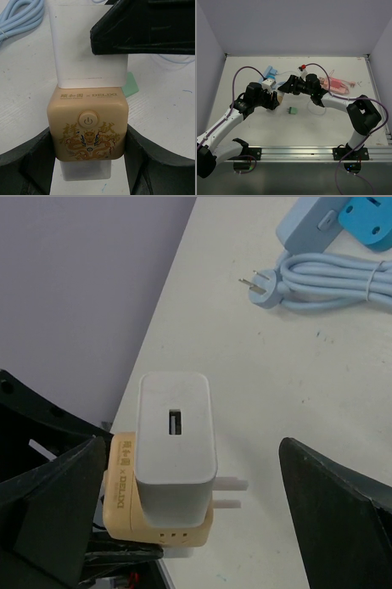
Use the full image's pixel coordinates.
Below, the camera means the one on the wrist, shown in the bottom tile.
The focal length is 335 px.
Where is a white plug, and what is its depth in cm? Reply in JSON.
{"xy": [175, 435], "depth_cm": 13.1}
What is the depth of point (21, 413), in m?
0.192
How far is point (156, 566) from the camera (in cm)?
45.5
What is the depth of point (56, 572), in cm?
9.9
